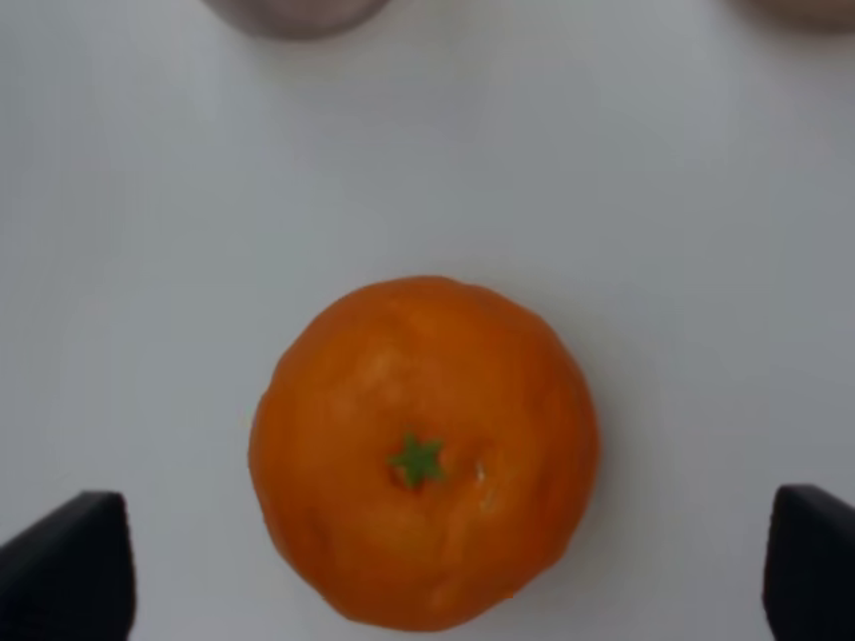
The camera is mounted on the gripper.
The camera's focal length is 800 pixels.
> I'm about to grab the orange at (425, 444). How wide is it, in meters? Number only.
0.069
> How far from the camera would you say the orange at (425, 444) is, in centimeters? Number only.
14.8
